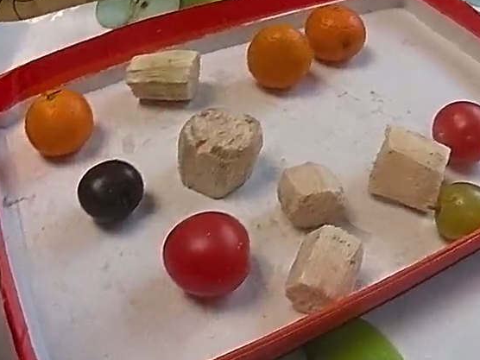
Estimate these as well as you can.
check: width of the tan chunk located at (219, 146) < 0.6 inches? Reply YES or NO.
NO
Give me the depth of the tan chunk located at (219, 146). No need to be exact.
8 inches
